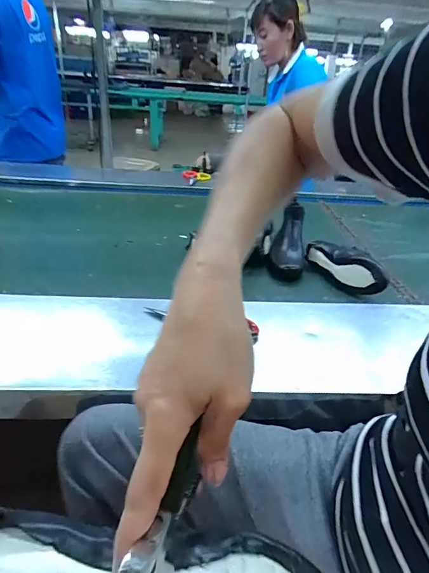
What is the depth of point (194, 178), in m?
1.417
